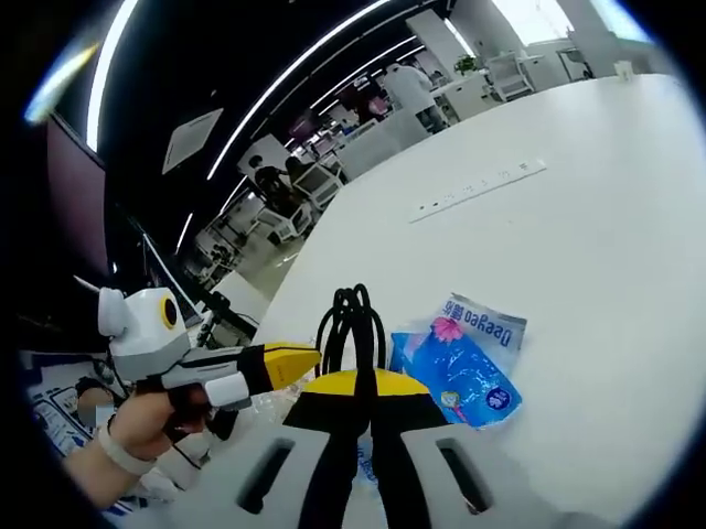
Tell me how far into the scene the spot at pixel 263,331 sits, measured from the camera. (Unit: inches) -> I'd say 21.7 inches.
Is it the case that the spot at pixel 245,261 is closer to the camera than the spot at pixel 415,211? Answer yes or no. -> No.
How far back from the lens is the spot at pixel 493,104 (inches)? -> Its depth is about 80.0 inches.
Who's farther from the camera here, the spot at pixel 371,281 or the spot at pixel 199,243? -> The more distant is the spot at pixel 199,243.
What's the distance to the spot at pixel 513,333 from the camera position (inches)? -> Depth: 6.6 inches.
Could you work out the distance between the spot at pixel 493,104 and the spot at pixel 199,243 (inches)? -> Estimated: 253.1 inches.
